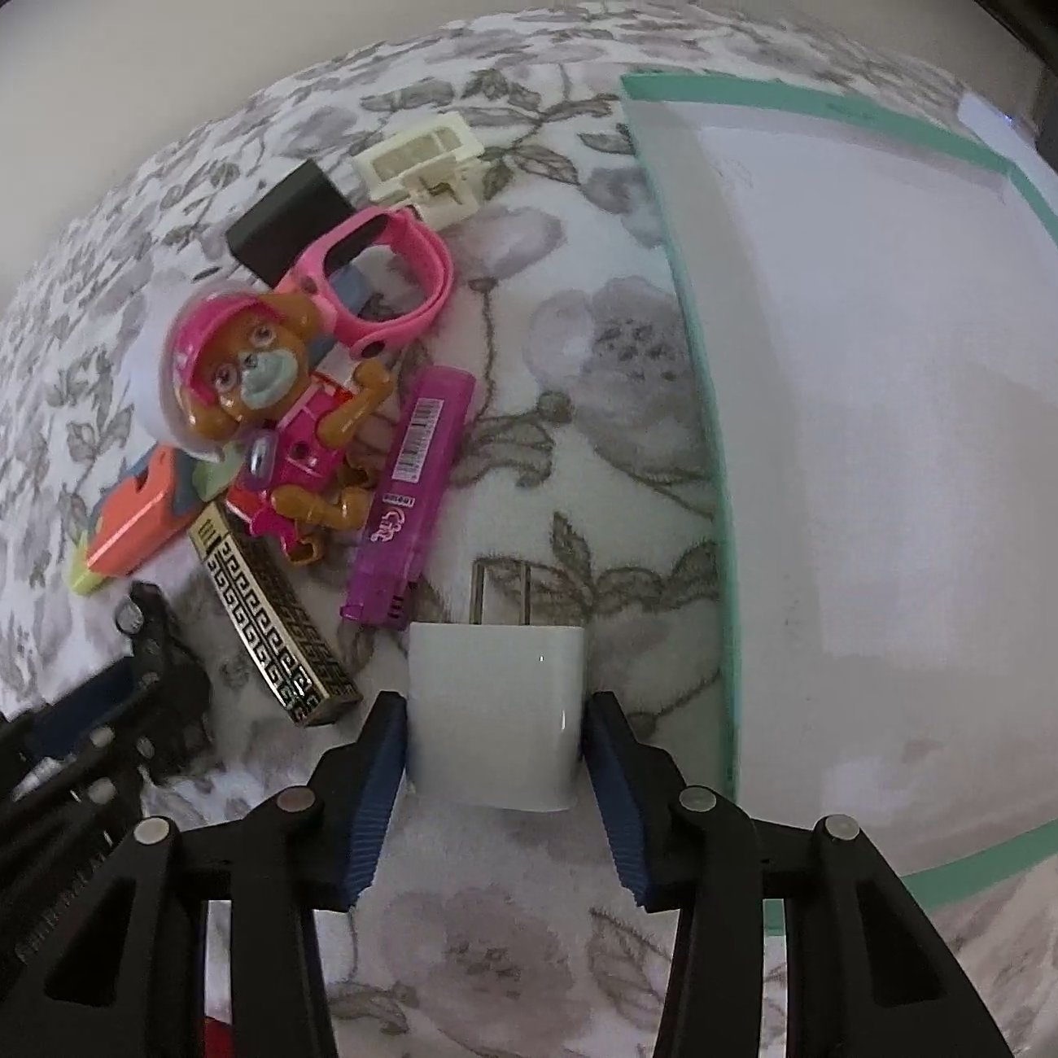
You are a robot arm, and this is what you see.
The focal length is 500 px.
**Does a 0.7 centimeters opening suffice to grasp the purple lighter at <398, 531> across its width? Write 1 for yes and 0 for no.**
0

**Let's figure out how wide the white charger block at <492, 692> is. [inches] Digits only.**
1.5

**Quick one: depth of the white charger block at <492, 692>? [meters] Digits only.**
0.107

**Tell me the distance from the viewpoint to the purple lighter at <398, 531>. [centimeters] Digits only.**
13.7

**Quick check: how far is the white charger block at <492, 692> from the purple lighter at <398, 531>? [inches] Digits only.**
2.2

